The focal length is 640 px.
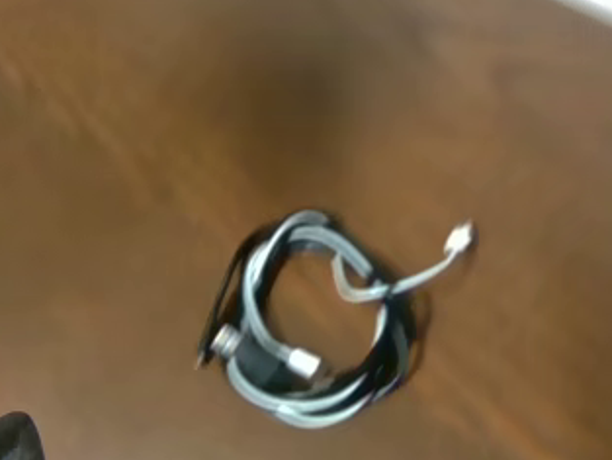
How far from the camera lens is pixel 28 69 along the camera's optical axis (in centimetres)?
55.1

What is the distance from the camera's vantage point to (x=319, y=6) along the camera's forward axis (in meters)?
0.549

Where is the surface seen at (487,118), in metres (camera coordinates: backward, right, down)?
(-0.468, 0.136, -0.083)

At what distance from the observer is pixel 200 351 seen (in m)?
0.401

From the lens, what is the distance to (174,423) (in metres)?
0.382

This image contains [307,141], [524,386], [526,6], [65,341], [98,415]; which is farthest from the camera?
[526,6]

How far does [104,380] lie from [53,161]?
18.6 centimetres

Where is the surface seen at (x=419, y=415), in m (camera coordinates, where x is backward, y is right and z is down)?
(-0.365, 0.067, 0.109)

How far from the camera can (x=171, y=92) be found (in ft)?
1.699

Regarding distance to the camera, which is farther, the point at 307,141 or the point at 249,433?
the point at 307,141

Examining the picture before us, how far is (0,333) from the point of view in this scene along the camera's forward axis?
42.8 cm

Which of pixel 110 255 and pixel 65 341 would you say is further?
pixel 110 255

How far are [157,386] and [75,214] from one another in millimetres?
150

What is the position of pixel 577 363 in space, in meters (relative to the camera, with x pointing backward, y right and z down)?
(-0.367, 0.163, 0.080)

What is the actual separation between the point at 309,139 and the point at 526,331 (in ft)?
0.685

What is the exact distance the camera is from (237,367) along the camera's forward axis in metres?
0.384

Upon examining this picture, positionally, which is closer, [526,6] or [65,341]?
[65,341]

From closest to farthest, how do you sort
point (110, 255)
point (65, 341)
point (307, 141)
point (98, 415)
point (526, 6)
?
point (98, 415)
point (65, 341)
point (110, 255)
point (307, 141)
point (526, 6)

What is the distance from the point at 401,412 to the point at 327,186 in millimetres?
167

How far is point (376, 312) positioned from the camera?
40.1cm

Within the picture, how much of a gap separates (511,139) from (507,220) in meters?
0.069

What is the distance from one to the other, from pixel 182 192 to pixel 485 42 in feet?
0.878

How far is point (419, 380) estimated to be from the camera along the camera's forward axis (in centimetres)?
37.5
